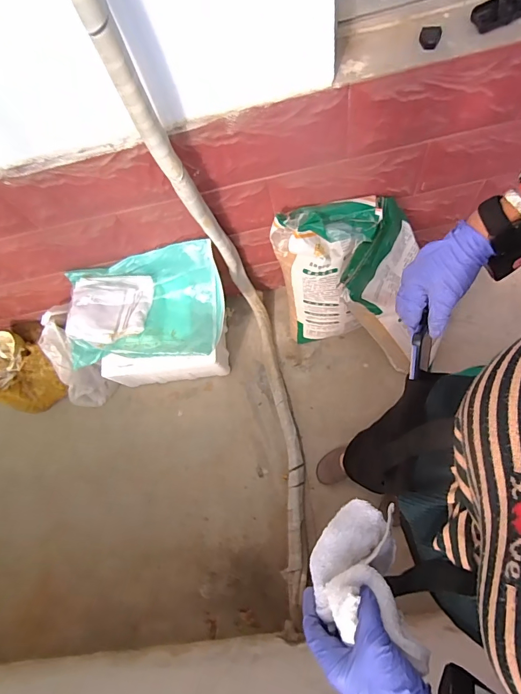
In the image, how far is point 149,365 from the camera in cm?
134.0

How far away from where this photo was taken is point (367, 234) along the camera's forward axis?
3.540ft

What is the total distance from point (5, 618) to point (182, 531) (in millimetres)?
633

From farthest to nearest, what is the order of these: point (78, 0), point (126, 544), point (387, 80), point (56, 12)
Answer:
point (126, 544) > point (387, 80) > point (56, 12) > point (78, 0)

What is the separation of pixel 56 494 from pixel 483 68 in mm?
1734

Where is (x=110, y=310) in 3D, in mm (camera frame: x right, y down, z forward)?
(-443, -106, 1204)

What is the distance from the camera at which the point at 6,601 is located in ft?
4.373

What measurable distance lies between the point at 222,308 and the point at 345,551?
0.874 metres

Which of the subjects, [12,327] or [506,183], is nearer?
[506,183]

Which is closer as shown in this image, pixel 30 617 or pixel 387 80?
pixel 387 80

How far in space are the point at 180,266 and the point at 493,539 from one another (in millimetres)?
1086

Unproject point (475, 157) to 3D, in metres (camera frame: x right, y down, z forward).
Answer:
(0.545, -0.477, 1.005)

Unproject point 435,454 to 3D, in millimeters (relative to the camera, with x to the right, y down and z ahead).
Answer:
(183, 113, 402)

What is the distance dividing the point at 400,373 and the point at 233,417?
1.988 feet

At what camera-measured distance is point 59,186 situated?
0.900 metres

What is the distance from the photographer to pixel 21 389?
142.4 cm

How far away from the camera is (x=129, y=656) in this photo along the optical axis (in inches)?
48.03

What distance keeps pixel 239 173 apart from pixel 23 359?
0.994 metres

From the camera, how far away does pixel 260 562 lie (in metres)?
1.267

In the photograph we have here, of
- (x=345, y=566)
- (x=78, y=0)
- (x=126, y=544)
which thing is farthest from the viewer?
(x=126, y=544)

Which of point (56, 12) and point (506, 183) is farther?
point (506, 183)

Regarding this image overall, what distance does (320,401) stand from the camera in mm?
1386

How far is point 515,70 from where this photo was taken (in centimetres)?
79.2
